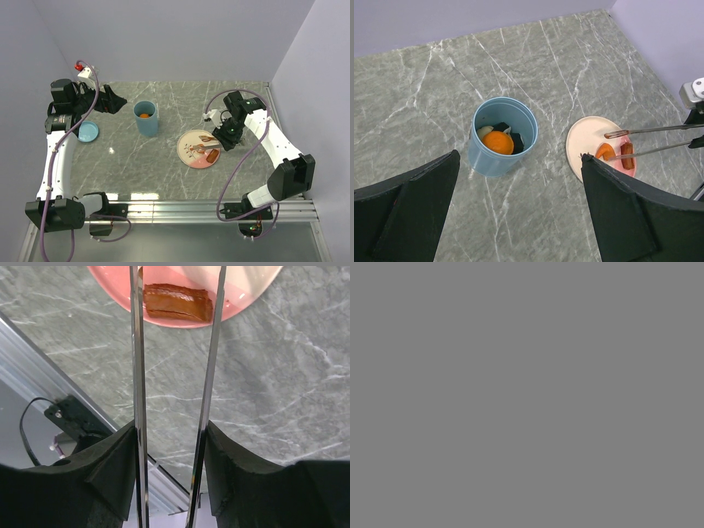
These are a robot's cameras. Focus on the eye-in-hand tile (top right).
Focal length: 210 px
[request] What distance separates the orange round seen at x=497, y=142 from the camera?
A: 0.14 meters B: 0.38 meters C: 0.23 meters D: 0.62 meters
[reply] B: 0.38 meters
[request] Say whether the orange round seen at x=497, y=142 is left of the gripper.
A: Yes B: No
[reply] A: Yes
